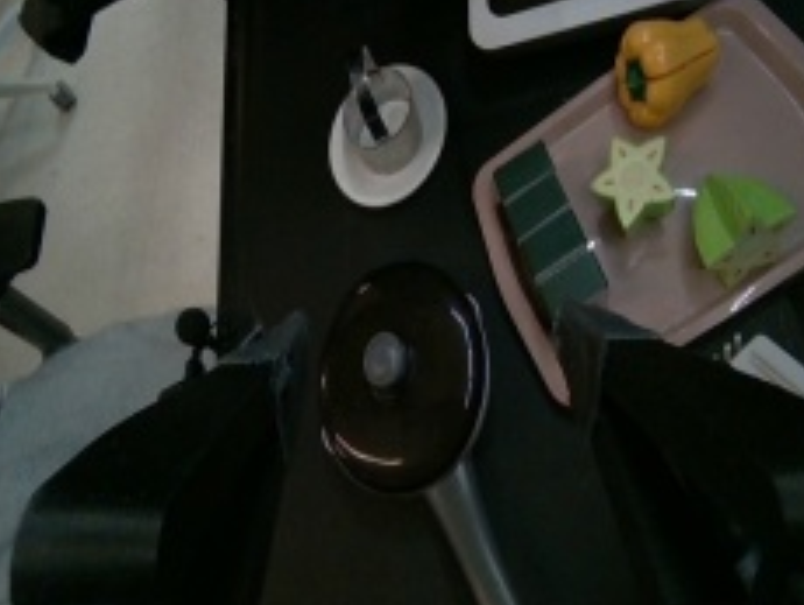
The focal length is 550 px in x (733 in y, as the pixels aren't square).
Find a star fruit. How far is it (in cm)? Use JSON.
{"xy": [634, 180], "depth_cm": 34.5}
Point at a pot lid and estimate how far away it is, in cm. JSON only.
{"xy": [396, 375], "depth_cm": 32.7}
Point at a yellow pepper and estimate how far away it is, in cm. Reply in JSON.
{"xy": [665, 61], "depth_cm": 35.9}
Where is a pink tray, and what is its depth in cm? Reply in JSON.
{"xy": [714, 131], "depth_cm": 36.5}
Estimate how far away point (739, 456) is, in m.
0.078
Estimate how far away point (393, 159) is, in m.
0.439
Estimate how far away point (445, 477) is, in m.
0.327
